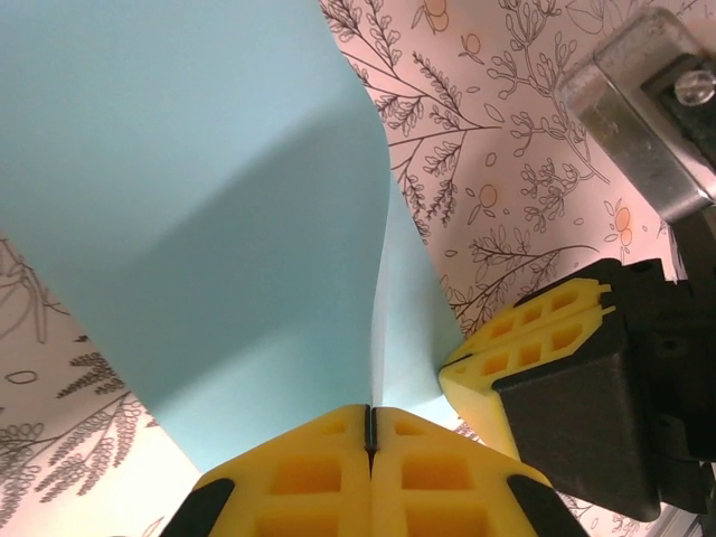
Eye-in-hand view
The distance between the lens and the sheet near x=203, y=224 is 11.6 centimetres.
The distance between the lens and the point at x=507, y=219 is 17.4 centimetres.
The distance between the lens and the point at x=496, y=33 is 16.1 centimetres.
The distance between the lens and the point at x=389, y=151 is 14.3 centimetres.
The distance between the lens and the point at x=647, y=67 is 8.1 centimetres.
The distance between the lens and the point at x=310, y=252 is 13.2 centimetres.
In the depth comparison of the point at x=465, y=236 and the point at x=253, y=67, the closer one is the point at x=253, y=67.
